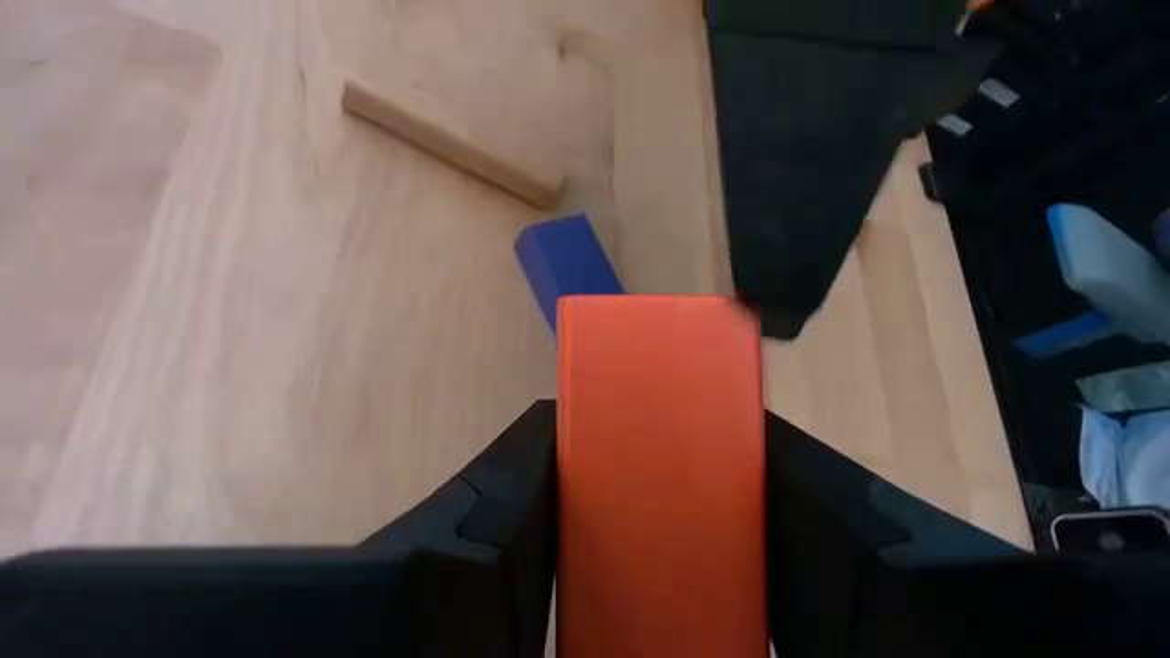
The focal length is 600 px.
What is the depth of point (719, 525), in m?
0.078
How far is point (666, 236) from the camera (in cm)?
24.2
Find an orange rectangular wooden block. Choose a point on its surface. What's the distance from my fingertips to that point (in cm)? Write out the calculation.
Where the fingertips would meet: at (644, 439), depth ≈ 11.0 cm
Orange rectangular wooden block: at (660, 399), depth ≈ 8.0 cm
Ahead = object depth - fingertip depth = 8.0 - 11.0 = -3.0 cm
Right of the fingertips ≈ -0.1 cm
Down from the fingertips ≈ -1.1 cm
Total distance = √(ahead² + right² + down²) = √((-3.0)² + (-0.1)² + (-1.1)²) = 3.2 cm
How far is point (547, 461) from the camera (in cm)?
8.2
